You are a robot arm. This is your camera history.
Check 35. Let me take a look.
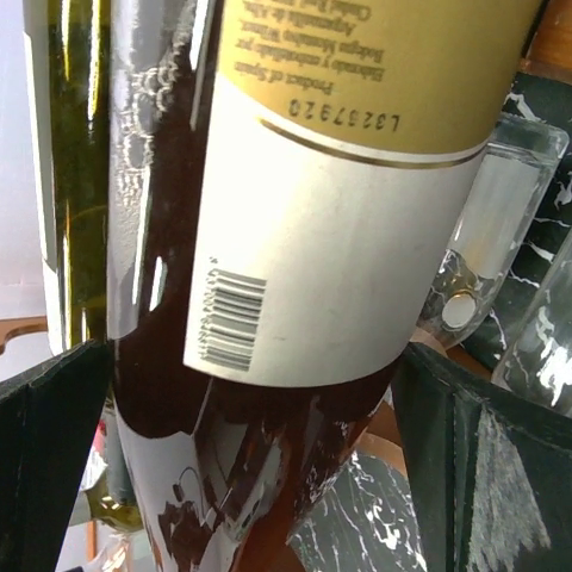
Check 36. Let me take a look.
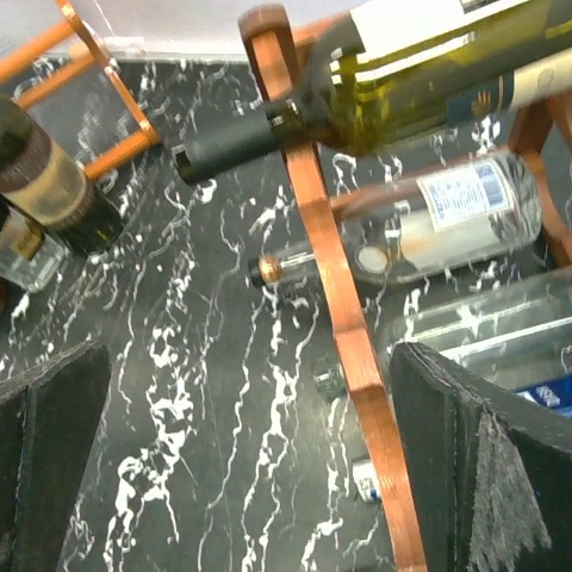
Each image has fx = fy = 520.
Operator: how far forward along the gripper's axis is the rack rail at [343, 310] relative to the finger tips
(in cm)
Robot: 7.2
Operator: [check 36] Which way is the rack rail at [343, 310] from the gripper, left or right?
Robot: right
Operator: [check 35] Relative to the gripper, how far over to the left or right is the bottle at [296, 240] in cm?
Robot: right 1.0
